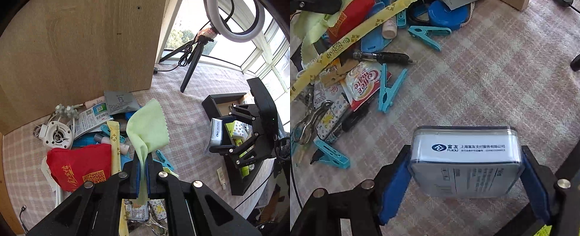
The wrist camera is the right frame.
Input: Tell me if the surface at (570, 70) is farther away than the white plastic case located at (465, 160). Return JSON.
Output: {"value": true}
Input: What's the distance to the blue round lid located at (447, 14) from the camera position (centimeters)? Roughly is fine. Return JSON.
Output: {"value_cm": 22}
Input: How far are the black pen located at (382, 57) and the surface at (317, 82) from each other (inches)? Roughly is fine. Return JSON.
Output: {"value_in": 5}
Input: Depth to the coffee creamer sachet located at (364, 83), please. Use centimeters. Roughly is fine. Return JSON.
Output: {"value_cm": 22}
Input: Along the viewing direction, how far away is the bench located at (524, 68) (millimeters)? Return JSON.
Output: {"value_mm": 195}
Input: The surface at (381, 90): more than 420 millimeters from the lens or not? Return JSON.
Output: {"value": false}
